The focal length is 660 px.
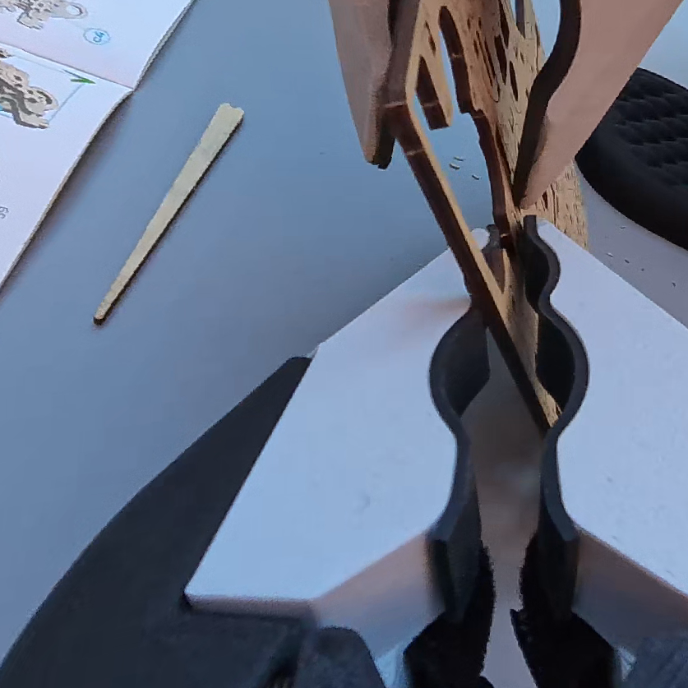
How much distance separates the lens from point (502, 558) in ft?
0.65

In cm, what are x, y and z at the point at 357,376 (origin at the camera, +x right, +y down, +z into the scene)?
(0.3, 0.4, 9.5)

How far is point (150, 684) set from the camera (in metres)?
0.07

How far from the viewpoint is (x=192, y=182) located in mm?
241

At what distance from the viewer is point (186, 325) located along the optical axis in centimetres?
21.6

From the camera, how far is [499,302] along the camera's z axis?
10.9cm

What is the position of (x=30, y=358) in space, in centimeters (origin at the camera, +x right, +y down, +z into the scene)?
(-7.7, 0.2, 20.2)

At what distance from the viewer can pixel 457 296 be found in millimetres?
107

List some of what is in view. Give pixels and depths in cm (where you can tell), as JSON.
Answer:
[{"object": "thin laser-cut wooden parts sheet", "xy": [473, 11]}, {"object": "thin wooden stick", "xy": [171, 199], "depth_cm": 23.6}]

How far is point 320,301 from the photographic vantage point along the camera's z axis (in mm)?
232

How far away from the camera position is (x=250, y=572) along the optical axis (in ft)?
0.24
